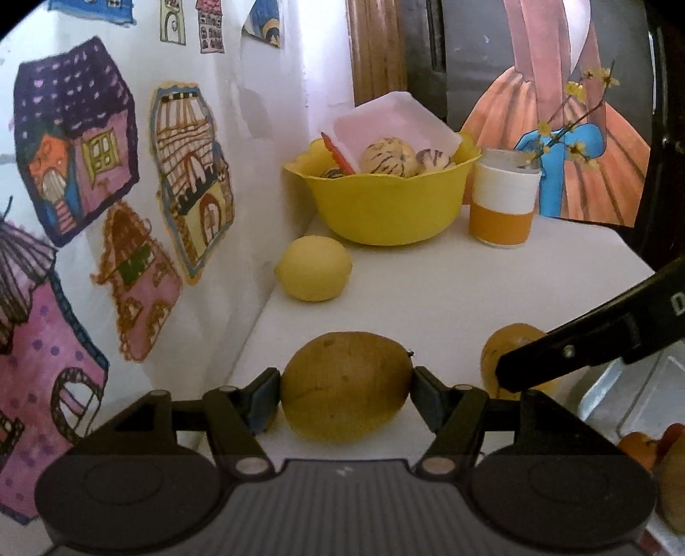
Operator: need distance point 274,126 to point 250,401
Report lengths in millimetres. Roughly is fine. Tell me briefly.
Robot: About 270 mm, straight-line.
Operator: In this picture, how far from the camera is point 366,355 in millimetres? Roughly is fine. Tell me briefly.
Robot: I'd say 139 mm.
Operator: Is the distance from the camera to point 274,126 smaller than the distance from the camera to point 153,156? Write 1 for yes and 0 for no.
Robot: 0
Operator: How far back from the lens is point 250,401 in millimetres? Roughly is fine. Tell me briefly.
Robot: It's 112 mm away.
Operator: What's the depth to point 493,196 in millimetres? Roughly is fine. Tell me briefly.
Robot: Looks like 303 mm.
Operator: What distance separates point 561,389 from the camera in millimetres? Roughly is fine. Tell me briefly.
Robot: Point 561,389 sits about 163 mm away.
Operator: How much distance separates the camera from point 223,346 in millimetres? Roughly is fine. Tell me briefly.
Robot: Depth: 196 mm.
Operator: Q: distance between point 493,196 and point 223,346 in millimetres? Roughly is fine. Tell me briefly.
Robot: ~298 mm
